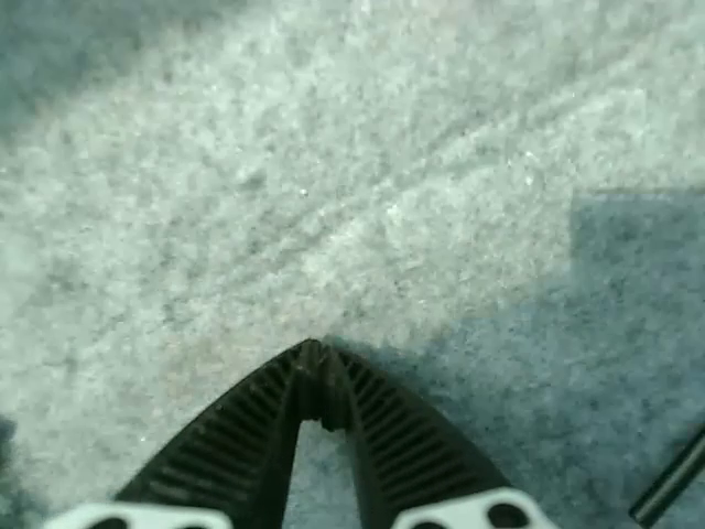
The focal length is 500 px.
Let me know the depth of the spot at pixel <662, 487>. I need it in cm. 14.3 cm.
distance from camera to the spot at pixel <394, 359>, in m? 0.146 m.
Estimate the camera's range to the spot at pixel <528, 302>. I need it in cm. 13.9 cm.
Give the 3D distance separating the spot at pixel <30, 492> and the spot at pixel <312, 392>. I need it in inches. 4.9 in.
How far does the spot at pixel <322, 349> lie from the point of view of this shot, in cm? 12.5 cm.
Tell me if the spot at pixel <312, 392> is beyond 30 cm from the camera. No.
